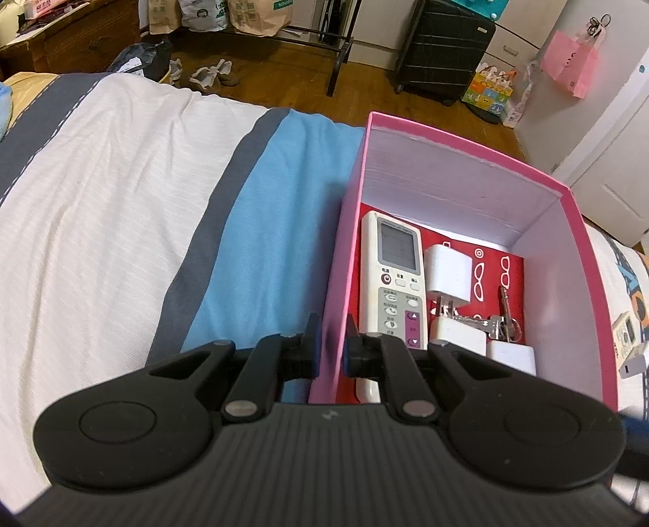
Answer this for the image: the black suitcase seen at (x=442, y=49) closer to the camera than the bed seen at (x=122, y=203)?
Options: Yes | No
No
